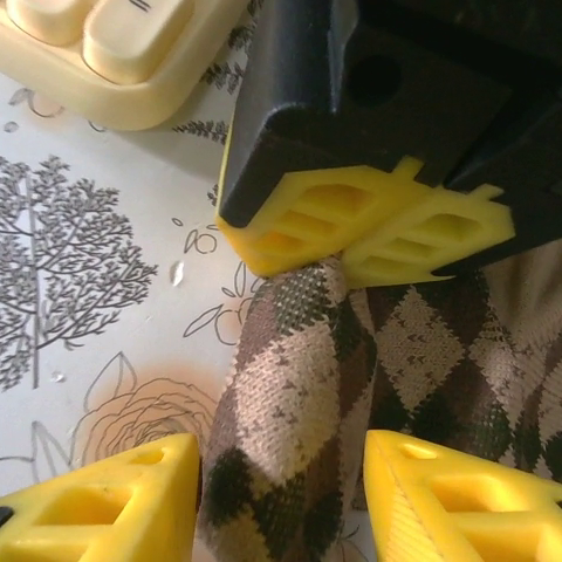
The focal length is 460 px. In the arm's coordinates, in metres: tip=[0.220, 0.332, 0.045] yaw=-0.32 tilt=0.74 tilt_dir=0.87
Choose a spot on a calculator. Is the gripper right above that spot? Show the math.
Calculator: at (122, 63)
Spot straight below the gripper: (283, 454)
Gap right in the picture ≈ -0.037 m
Gap up in the picture ≈ 0.089 m
Picture right, in the arm's axes = (cos(yaw), sin(yaw)) = (cos(-0.32), sin(-0.32)) = (0.949, -0.315)
Picture up, in the arm's axes = (-sin(yaw), cos(yaw)) = (0.315, 0.949)
Move = gap right · picture right + gap up · picture up = -0.037 · (0.949, -0.315) + 0.089 · (0.315, 0.949) = (-0.007, 0.096) m
New position = tip + move = (0.220, 0.332) + (-0.007, 0.096) = (0.213, 0.428) m
Length of the move = √((-0.007)² + 0.096²) = 0.096 m
Lined up (within 0.02 m)? 0.096 ≥ 0.02, so no
